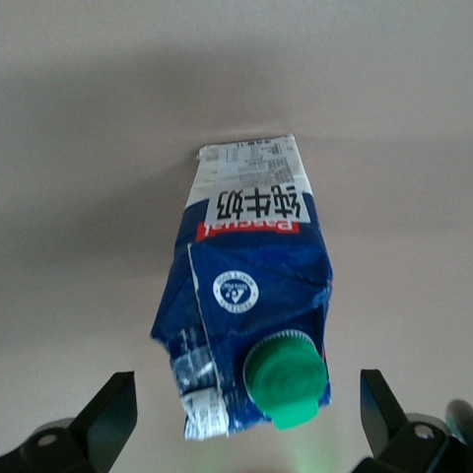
[request] need width of the green cap
Reply in plain English.
[reply] Roughly 1.2in.
